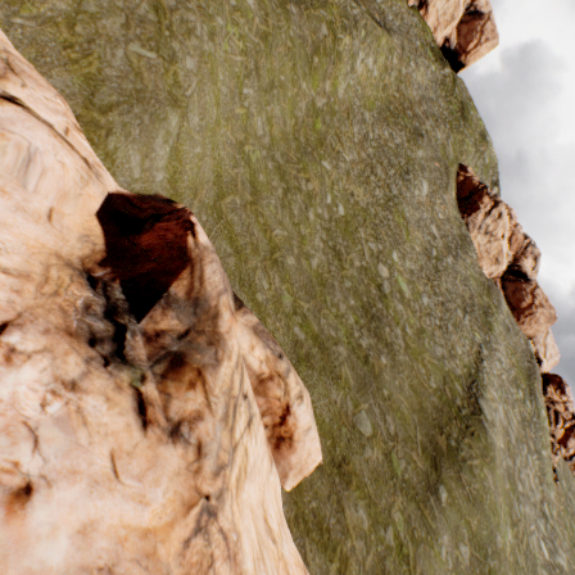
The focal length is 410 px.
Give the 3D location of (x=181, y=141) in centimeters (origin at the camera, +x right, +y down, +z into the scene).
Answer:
(-427, -594, 1612)

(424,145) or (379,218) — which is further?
(424,145)

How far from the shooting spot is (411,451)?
909 inches

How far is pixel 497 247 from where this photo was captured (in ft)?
184

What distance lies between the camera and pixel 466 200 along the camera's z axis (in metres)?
55.5

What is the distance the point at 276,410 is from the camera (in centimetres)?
1464

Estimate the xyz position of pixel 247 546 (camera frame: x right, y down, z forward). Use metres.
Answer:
(-0.93, 5.96, 10.26)

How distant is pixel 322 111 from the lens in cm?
3004

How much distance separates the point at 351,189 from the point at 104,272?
24029 millimetres

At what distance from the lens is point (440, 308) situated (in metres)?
36.7

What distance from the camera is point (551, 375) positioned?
56660mm

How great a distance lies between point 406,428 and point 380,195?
19582mm

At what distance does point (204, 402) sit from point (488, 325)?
40.6 meters

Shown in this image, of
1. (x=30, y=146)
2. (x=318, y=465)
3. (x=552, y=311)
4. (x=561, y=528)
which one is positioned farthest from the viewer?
(x=552, y=311)

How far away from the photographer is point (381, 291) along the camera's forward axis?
29.5m

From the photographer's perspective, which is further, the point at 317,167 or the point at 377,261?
the point at 377,261

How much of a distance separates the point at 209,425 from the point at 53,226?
648cm

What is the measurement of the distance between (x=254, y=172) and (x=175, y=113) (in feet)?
22.0

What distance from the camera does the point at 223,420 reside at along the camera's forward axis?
36.3 ft

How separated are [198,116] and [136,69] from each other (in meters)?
3.17

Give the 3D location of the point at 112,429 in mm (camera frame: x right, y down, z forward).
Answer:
(-3607, 2877, 8815)

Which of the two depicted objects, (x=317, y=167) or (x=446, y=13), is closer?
(x=317, y=167)

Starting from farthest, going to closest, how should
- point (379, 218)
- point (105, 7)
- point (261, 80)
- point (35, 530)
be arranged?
point (379, 218)
point (261, 80)
point (105, 7)
point (35, 530)
